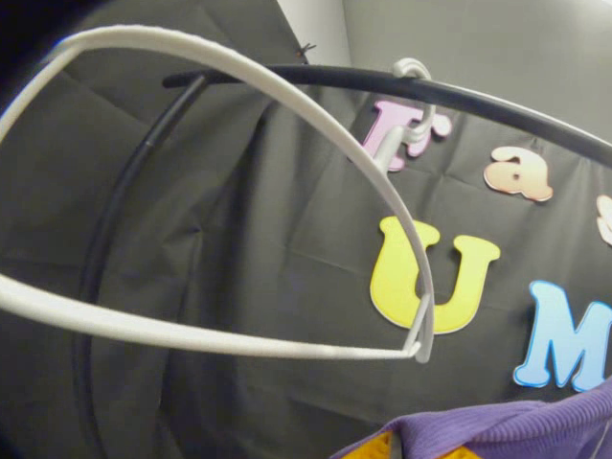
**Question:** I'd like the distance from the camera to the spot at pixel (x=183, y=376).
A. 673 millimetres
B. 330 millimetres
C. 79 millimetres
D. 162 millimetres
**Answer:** A

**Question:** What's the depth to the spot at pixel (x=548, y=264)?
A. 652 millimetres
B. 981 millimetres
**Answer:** A

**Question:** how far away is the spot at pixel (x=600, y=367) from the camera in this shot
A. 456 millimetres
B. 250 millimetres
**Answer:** A

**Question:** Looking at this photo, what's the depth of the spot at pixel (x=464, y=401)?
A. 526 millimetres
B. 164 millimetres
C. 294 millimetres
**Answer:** A

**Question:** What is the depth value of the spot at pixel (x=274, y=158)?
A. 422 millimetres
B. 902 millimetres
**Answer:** B

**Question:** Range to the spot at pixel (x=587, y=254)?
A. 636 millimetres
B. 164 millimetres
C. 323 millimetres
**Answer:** A

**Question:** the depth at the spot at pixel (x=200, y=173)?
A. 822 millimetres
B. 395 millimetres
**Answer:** A

